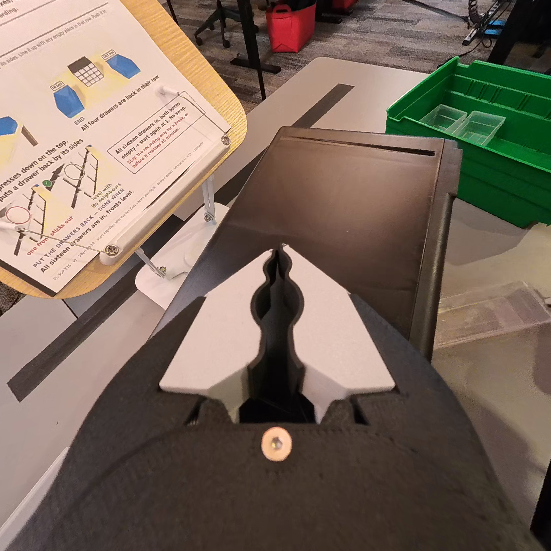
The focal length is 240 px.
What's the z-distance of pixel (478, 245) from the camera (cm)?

38.0 cm.

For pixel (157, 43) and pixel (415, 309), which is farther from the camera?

Pixel (157, 43).

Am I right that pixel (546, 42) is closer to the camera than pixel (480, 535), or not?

No.

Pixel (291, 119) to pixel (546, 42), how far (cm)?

245.2 cm.

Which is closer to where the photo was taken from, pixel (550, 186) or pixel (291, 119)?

Pixel (550, 186).

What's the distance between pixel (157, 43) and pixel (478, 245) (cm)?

52.3 cm.

